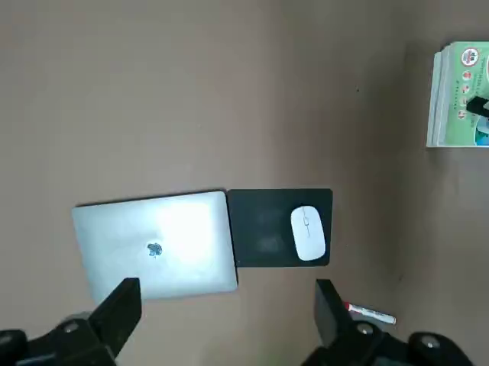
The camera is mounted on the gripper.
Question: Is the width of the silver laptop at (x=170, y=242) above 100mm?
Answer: Yes.

